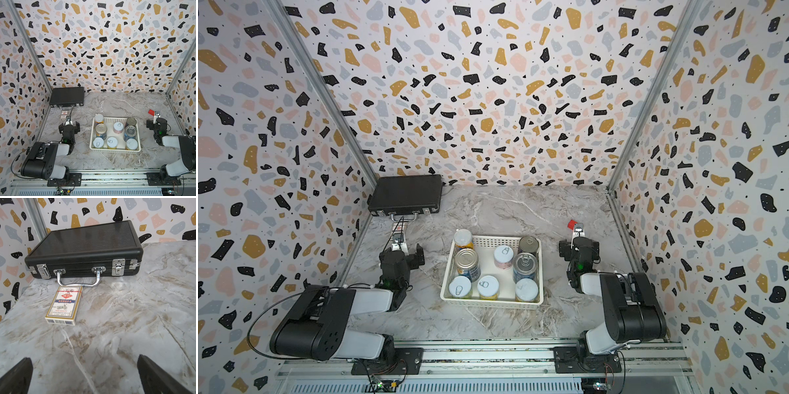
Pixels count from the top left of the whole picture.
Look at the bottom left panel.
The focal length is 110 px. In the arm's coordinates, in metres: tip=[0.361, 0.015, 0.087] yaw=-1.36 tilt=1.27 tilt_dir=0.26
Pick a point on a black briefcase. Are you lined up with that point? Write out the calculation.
Black briefcase: at (83, 248)
Going straight down, the gripper lands at: (93, 383)
Error right in the image ≈ -0.006 m
Error up in the image ≈ 0.253 m
Image right, in the arm's axes = (cos(yaw), sin(yaw)) = (cos(-1.36), sin(-1.36)) = (0.209, -0.978)
Image up, in the arm's axes = (-sin(yaw), cos(yaw)) = (0.978, 0.209)
Move = error right · image right + error up · image up = -0.006 · (0.209, -0.978) + 0.253 · (0.978, 0.209) = (0.246, 0.059) m
Target = tip + move = (0.361, 0.015) + (0.246, 0.059) = (0.607, 0.074) m
Length of the move = √(0.246² + 0.059²) = 0.253 m
Lined up (within 0.02 m)? 0.253 ≥ 0.02, so no
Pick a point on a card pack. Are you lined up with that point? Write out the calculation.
Card pack: at (64, 305)
Going straight down, the gripper lands at: (93, 383)
Error right in the image ≈ -0.051 m
Error up in the image ≈ 0.119 m
Image right, in the arm's axes = (cos(yaw), sin(yaw)) = (cos(-1.36), sin(-1.36)) = (0.209, -0.978)
Image up, in the arm's axes = (-sin(yaw), cos(yaw)) = (0.978, 0.209)
Move = error right · image right + error up · image up = -0.051 · (0.209, -0.978) + 0.119 · (0.978, 0.209) = (0.106, 0.075) m
Target = tip + move = (0.361, 0.015) + (0.106, 0.075) = (0.467, 0.090) m
Length of the move = √(0.106² + 0.075²) = 0.130 m
Lined up (within 0.02 m)? 0.130 ≥ 0.02, so no
